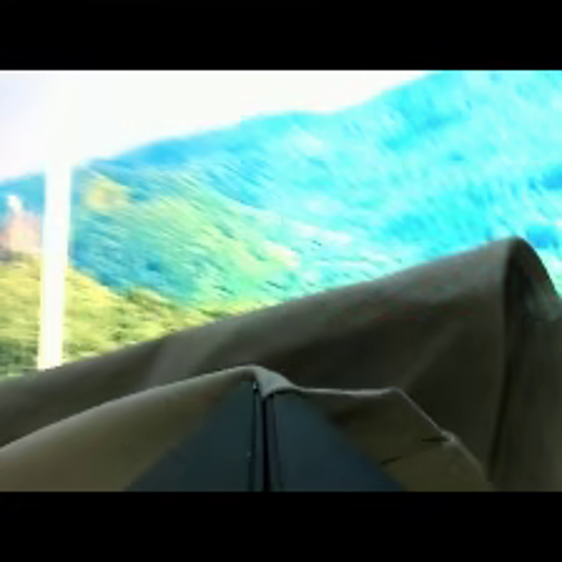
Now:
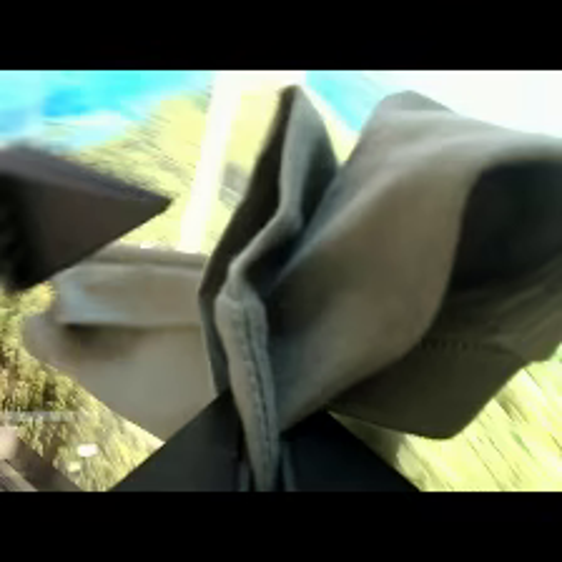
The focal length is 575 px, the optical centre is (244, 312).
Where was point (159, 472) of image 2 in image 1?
on the gripper
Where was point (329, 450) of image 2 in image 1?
on the gripper
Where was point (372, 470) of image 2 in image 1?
on the gripper
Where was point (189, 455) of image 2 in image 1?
on the gripper
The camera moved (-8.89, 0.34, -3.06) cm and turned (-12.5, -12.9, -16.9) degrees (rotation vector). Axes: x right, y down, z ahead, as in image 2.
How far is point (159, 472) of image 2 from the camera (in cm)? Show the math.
Same point in image 1: it moves with the camera, so can't triangulate
Estimated depth ≈ 10.8 cm
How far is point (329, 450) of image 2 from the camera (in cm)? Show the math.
Same point in image 1: it moves with the camera, so can't triangulate
Estimated depth ≈ 11.8 cm
